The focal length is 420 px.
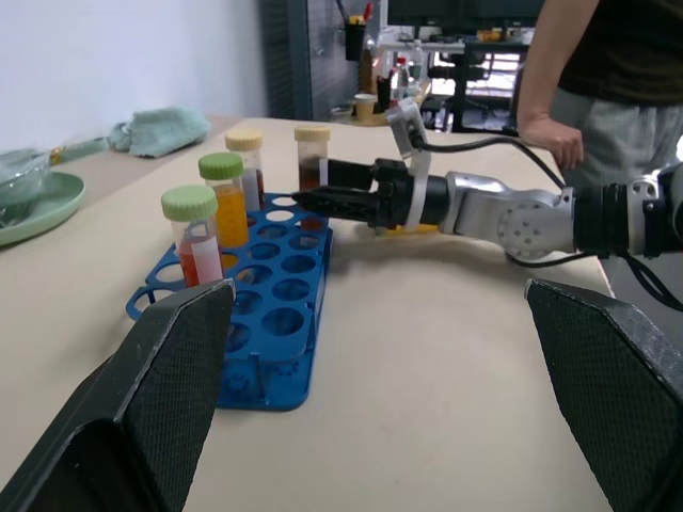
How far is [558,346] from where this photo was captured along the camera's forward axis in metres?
0.09

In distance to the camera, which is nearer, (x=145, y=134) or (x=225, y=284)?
(x=225, y=284)

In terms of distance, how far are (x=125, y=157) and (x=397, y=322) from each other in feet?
1.97

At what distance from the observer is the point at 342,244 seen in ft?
1.50

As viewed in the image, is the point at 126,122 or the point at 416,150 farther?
the point at 126,122

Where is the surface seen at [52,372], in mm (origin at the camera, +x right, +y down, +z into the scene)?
(-207, 83, 303)

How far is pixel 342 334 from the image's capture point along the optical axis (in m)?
0.34

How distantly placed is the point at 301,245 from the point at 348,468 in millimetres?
193

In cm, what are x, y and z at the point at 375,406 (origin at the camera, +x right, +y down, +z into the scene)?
(2.4, 9.9, 28.1)

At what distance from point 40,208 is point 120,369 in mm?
566

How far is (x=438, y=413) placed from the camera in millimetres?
274

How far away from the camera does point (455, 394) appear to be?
0.943ft

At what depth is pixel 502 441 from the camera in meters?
0.26

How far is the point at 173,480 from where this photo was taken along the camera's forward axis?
0.07 metres

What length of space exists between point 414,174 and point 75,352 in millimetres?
313

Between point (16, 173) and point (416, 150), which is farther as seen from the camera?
point (16, 173)

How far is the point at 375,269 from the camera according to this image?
0.41 metres
